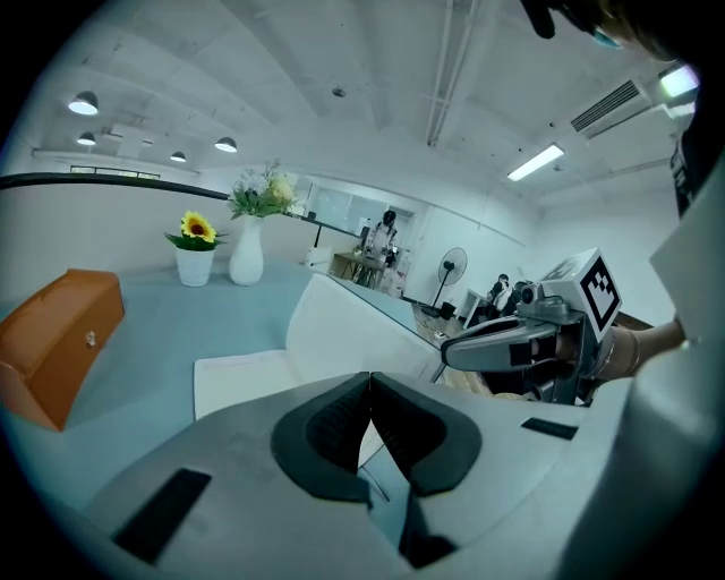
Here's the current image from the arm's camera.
At what distance from the camera does point 489,305 appear in m?
2.75
How much distance lies between point 502,176 and point 407,282, point to point in m?
3.23
If I'm looking through this camera, how far away is point 338,289 in m?
0.22
Determine the distance from point 428,327 to point 489,305. Measure in m.
1.31
distance from camera to point 445,229 in m?
3.26
Given point 428,327 and point 407,282, return the one farther from the camera.
point 407,282
Taking depth into account, what's the distance between point 445,229 and point 373,211 in m?
1.63
what is distance of point 502,176 to the camera
Measure in m.
2.71
